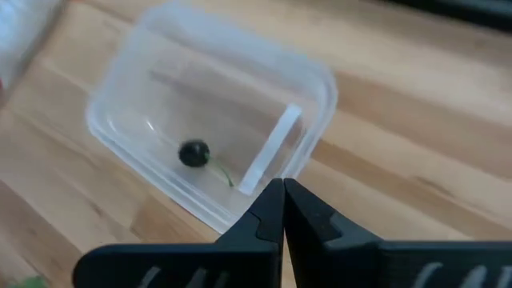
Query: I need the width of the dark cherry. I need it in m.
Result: 0.028 m
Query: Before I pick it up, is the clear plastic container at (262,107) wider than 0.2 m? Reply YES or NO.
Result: NO
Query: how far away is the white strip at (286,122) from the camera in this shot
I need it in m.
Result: 0.220 m
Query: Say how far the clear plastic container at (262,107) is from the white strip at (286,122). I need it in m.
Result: 0.026 m
